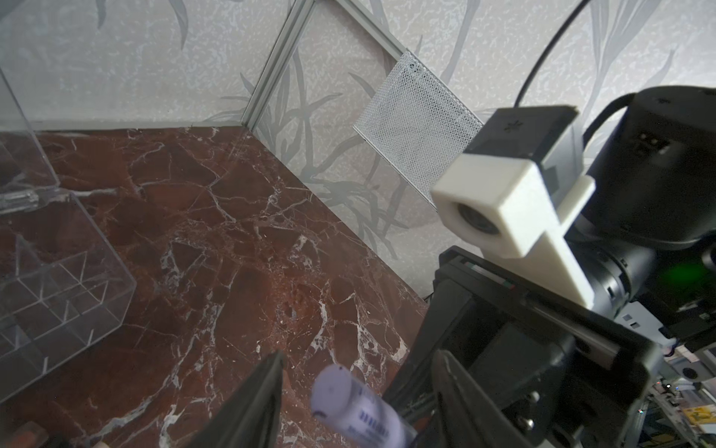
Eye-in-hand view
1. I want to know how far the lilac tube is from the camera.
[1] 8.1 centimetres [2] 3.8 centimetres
[1] 8.1 centimetres
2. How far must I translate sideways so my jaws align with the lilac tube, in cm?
0.3 centimetres left.
